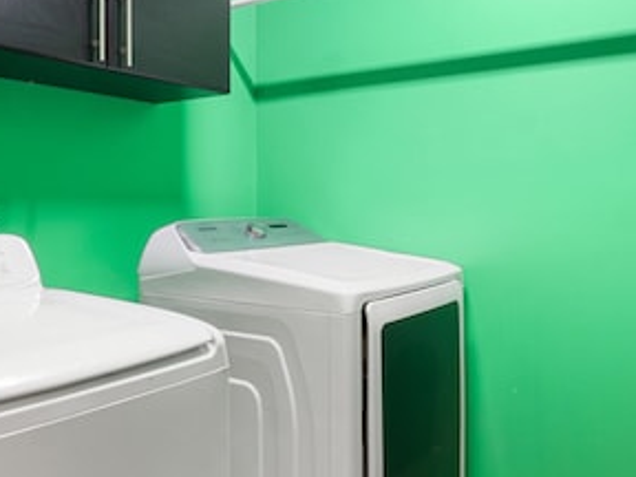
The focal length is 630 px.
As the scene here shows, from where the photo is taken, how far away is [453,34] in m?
2.08

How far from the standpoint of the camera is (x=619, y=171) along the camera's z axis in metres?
1.83

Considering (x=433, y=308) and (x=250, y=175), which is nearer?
(x=433, y=308)

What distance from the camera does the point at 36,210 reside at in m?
1.75

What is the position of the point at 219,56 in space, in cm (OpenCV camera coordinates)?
(-30, -56, 186)

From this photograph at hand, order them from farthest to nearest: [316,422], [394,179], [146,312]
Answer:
[394,179], [316,422], [146,312]

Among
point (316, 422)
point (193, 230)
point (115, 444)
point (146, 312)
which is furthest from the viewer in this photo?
point (193, 230)

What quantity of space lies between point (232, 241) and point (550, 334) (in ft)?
3.31

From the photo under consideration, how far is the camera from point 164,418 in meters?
1.01

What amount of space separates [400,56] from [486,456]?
1.37m

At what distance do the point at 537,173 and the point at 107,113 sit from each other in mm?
1362

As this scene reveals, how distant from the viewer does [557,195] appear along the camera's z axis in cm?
193

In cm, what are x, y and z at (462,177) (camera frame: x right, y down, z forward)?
(47, -20, 208)

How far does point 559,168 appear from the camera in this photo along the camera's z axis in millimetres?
1919

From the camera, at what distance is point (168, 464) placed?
1.02 m

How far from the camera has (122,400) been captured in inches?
37.3

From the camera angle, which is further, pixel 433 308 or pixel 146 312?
pixel 433 308

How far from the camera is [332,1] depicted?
2319 millimetres

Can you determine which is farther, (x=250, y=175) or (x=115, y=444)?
(x=250, y=175)

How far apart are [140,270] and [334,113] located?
3.08 ft

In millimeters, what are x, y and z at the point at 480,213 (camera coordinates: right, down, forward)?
(521, -87, 2059)

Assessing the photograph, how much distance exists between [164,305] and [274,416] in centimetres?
47

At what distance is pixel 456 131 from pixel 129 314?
1311 millimetres
